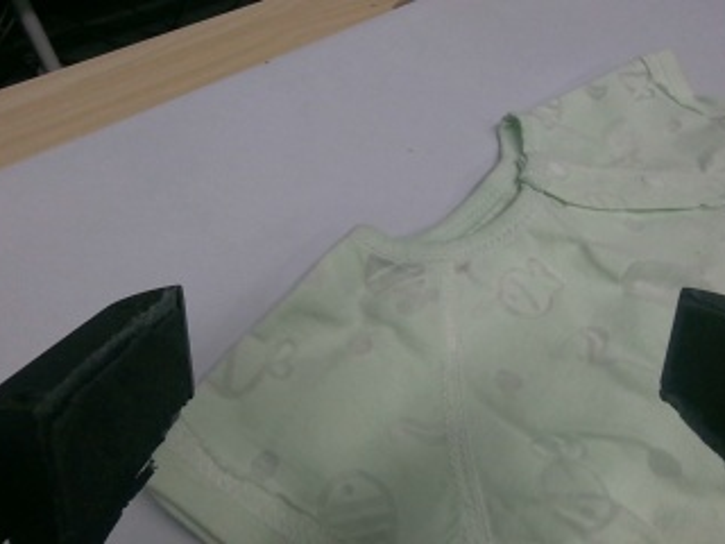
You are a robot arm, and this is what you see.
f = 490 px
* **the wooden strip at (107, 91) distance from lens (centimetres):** 28.2
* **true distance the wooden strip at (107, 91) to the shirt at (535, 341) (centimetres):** 26.6
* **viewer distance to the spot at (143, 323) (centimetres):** 7.5
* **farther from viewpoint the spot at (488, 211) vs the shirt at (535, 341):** spot at (488, 211)
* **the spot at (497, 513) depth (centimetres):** 12.8
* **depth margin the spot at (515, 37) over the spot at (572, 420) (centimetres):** 15.7
